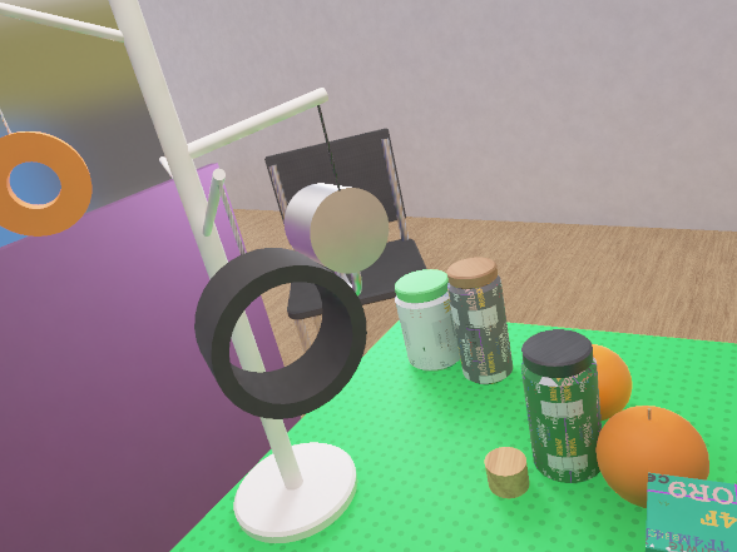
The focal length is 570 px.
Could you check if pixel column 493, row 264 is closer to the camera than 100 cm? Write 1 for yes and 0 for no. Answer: 1
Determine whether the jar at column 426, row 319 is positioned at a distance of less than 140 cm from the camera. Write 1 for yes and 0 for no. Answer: 1
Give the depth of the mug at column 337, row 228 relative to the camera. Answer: 51.7 cm
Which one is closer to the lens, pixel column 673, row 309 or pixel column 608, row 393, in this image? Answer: Pixel column 608, row 393
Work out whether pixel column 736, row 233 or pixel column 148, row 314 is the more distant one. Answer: Pixel column 736, row 233
